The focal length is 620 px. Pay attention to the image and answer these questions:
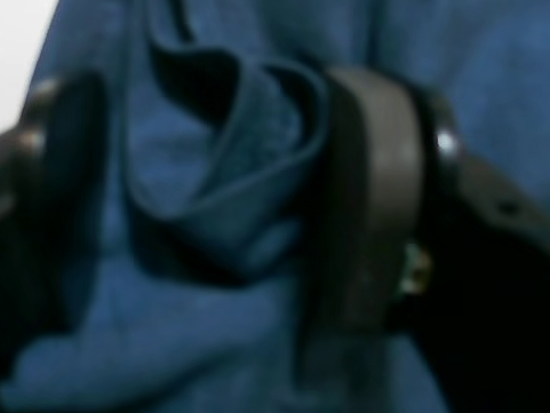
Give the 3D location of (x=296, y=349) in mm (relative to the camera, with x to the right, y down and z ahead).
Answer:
(3, 24, 108)

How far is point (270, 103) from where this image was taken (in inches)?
4.11

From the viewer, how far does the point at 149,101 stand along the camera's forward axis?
0.107m

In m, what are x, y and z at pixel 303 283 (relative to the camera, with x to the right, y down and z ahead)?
(0.004, 0.013, 0.108)

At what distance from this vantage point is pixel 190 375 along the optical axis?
10.3 cm

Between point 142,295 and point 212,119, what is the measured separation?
3.3 cm

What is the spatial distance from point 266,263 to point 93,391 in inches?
1.34

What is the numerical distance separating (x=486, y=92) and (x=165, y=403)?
0.269 ft

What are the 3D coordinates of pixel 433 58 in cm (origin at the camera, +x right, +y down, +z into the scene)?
(3.0, -2.8, 11.9)

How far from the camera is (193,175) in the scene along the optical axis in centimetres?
10.6

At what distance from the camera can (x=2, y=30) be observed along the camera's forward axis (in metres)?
0.114

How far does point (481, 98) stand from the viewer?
4.81 inches

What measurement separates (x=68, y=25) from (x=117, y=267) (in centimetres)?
4.5

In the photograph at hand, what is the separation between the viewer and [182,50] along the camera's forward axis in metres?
0.106

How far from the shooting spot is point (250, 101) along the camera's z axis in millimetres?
103

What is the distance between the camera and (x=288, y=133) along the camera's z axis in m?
0.106

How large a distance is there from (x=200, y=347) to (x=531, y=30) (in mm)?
89
